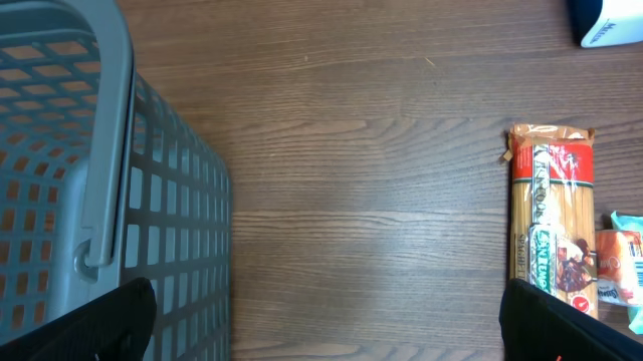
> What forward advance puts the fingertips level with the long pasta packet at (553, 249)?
Roughly 21.7 cm
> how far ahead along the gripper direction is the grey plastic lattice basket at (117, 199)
Roughly 7.1 cm
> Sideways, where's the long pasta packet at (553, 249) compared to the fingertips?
Right: 25.4 cm
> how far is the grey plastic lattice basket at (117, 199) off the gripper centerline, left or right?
Left: 10.2 cm
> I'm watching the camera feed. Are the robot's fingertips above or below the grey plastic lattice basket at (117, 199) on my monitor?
Below
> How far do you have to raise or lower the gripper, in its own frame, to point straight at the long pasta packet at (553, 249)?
Down: 15.1 cm
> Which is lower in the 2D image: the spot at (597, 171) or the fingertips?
The fingertips
